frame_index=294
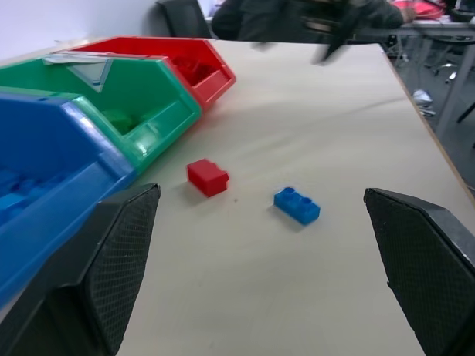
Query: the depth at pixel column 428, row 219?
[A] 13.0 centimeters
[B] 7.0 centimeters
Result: [B]
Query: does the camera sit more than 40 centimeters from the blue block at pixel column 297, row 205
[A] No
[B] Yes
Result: [A]
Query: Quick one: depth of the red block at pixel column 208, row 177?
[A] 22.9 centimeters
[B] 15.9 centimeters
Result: [A]
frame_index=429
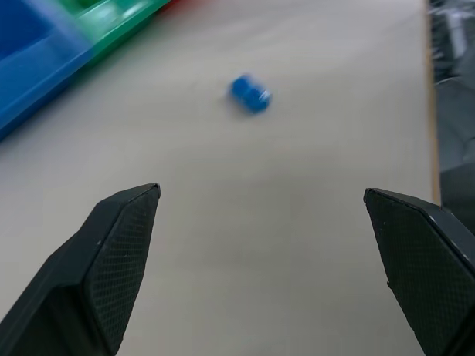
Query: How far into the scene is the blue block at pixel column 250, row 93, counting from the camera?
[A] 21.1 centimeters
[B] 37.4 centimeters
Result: [A]
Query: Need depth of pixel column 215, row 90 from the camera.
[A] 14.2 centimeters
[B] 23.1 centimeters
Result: [B]
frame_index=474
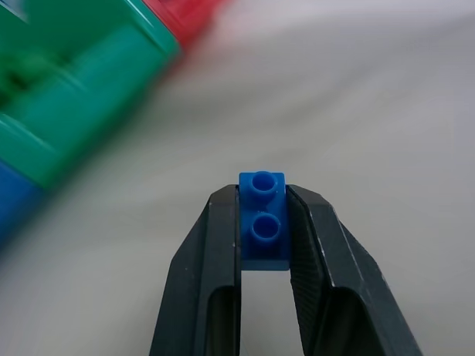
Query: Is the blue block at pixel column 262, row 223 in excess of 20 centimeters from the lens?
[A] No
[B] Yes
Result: [A]
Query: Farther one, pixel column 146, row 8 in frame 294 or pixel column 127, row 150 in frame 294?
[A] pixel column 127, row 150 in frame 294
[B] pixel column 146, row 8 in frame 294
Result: [B]
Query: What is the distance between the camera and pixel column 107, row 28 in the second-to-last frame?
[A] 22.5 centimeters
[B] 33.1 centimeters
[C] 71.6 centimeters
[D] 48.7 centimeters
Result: [A]
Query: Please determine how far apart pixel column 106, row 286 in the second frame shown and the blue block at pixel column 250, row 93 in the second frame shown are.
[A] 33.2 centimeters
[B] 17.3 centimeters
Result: [B]
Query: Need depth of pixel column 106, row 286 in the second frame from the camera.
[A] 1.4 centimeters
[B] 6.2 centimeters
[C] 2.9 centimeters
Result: [B]
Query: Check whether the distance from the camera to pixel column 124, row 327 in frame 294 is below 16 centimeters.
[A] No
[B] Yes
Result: [B]
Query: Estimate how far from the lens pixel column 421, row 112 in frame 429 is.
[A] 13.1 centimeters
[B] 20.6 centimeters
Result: [B]
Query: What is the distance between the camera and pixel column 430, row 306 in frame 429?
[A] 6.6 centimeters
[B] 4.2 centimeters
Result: [A]
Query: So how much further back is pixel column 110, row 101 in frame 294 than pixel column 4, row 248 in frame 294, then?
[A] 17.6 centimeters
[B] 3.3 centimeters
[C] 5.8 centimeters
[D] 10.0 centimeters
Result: [A]
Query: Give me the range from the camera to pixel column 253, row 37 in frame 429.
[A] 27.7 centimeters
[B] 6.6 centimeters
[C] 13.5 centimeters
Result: [A]
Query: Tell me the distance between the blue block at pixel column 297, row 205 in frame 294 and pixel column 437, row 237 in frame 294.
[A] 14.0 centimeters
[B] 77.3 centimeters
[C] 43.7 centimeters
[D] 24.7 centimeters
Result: [A]
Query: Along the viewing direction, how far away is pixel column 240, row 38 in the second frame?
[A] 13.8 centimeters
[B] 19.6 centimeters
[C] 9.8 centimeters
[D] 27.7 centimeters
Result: [D]
